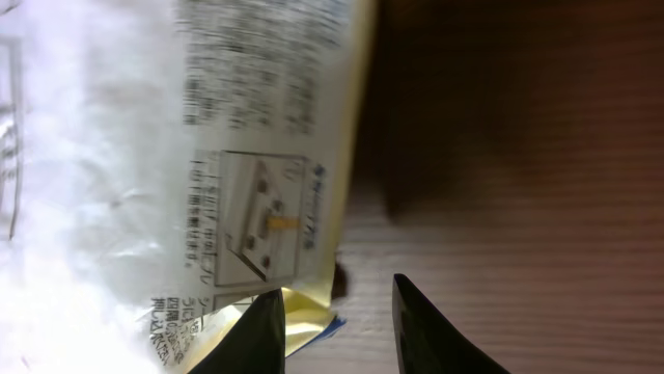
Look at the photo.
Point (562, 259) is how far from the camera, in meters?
Approximately 0.116 m.

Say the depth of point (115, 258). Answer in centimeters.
Point (115, 258) sits about 7.8 cm away.

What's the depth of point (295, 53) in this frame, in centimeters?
I'd estimate 7.8 cm.

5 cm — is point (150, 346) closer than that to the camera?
No

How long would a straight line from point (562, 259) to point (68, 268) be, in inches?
Around 5.8 in, point to point.

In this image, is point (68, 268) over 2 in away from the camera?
Yes

